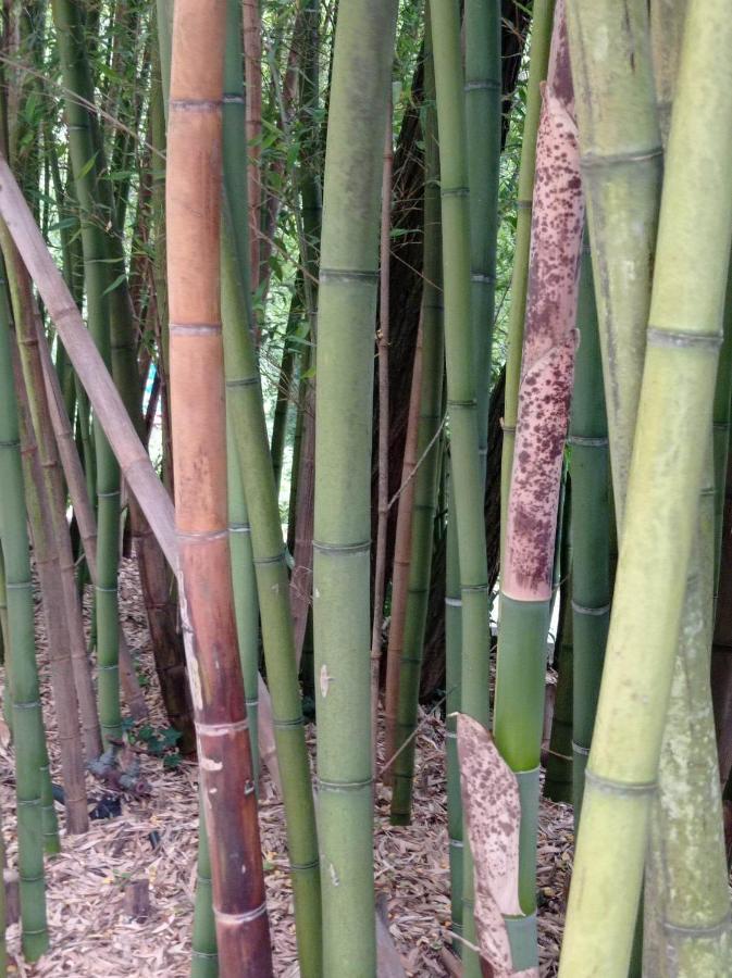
- the brown bamboo stalk at x=382, y=425 observed depth: 317 centimetres
